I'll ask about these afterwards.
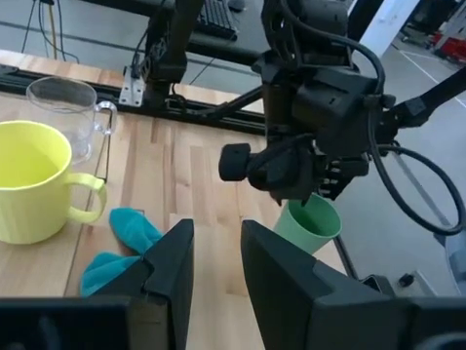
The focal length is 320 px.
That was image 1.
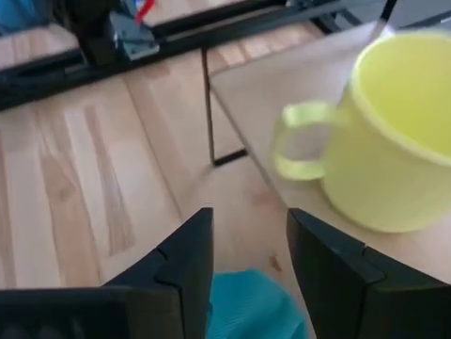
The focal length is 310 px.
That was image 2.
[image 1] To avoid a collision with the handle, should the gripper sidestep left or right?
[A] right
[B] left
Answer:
A
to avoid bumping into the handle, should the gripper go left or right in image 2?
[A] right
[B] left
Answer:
B
